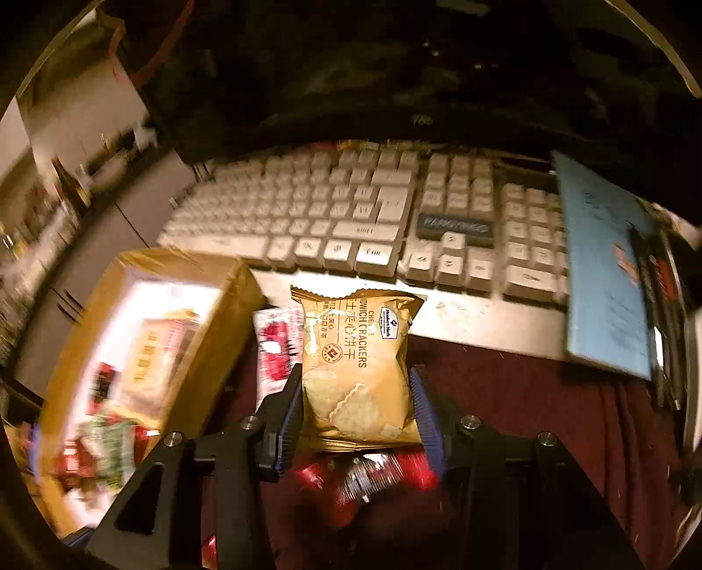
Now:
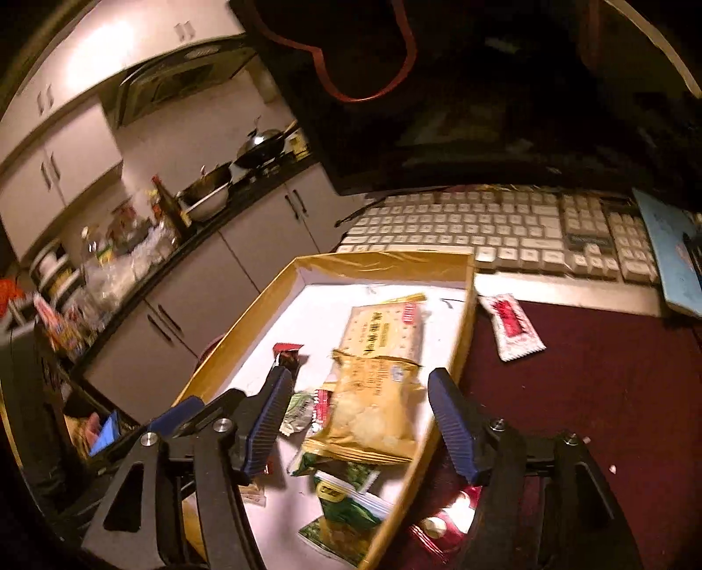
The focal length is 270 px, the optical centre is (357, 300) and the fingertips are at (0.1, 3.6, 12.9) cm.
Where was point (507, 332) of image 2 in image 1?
[271, 372]
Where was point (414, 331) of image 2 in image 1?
[170, 360]
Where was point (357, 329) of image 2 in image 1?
[135, 350]
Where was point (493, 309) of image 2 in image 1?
[262, 336]
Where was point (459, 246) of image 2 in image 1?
[253, 236]
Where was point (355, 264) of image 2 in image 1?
[160, 263]
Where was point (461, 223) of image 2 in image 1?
[271, 201]
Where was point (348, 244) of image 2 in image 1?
[166, 232]
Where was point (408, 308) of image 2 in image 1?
[172, 329]
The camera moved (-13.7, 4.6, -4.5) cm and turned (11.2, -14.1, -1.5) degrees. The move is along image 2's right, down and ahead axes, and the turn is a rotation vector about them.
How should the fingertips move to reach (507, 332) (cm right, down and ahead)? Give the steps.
Same point in image 1: (271, 372)
Lens distortion: too large to triangulate
Estimated depth ≈ 19.0 cm
Right of the camera ≈ 12.0 cm
Down from the camera ≈ 2.5 cm
From the fingertips = (right, down, depth) - fingertips = (12.0, 2.5, 19.0) - (0.1, 3.6, 12.9) = (11.9, -1.1, 6.1) cm
If I closed now, would that point be between the fingertips? no
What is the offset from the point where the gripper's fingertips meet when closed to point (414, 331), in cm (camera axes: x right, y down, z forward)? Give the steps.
Same point in image 1: (170, 360)
Lens distortion: too large to triangulate
Estimated depth ≈ 21.1 cm
Right of the camera ≈ 4.6 cm
Down from the camera ≈ 2.5 cm
From the fingertips = (right, down, depth) - fingertips = (4.6, 2.5, 21.1) - (0.1, 3.6, 12.9) = (4.5, -1.1, 8.2) cm
If I closed now, would that point be between the fingertips? no
